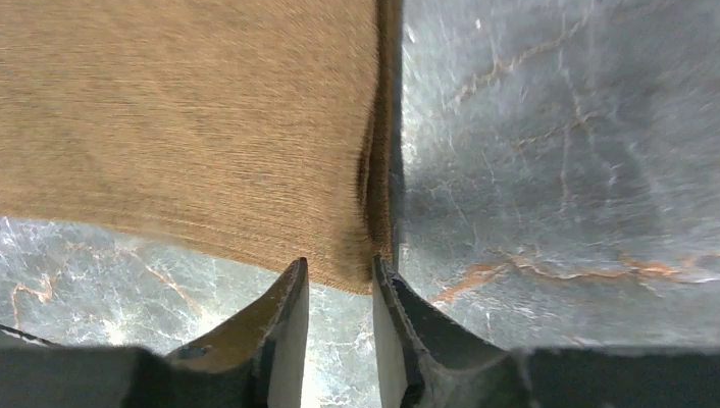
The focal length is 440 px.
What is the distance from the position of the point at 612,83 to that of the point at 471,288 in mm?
77

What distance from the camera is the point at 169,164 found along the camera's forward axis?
194mm

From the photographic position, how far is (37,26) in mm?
197

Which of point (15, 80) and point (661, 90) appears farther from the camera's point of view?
point (15, 80)

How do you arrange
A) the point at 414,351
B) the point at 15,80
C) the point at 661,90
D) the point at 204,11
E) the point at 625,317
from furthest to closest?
the point at 15,80 → the point at 204,11 → the point at 625,317 → the point at 661,90 → the point at 414,351

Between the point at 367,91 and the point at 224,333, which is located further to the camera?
the point at 367,91

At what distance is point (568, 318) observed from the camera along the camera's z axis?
0.477 feet

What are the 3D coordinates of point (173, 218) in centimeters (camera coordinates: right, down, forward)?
(-8.8, 0.7, 20.5)

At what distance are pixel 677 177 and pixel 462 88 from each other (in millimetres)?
62

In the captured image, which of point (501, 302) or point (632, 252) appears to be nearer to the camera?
point (632, 252)

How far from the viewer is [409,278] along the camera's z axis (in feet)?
0.55

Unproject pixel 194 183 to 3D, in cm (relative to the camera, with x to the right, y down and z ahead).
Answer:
(-7.3, -0.9, 19.2)

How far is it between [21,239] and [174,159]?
0.616ft

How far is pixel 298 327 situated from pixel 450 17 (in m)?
0.10

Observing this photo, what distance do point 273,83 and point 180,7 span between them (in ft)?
0.15

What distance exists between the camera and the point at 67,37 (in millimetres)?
192

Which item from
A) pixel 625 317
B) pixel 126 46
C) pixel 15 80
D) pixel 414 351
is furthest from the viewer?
pixel 15 80

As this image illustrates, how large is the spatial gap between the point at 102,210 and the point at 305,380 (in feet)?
0.45

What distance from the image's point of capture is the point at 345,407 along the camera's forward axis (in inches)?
8.22

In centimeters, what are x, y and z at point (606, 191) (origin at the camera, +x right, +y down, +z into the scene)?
(7.0, -0.4, 12.7)

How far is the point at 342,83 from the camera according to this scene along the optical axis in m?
0.15

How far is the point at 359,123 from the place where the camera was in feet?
0.49

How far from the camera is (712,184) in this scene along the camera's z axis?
0.12 m
